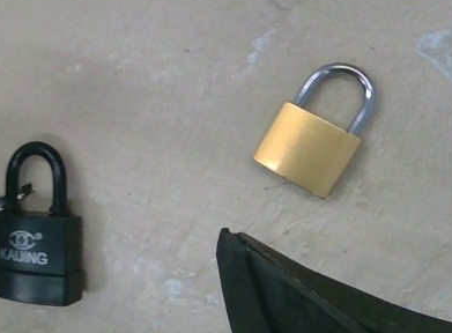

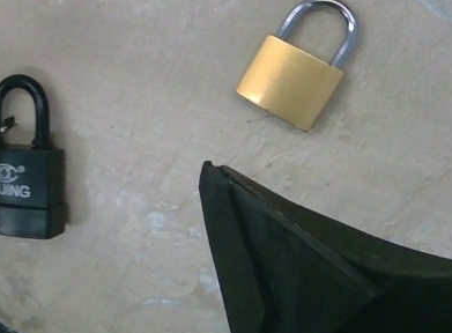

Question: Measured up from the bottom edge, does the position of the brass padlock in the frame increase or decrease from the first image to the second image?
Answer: Increase

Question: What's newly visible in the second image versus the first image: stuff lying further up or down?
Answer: Down

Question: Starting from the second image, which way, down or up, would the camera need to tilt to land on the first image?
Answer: Up

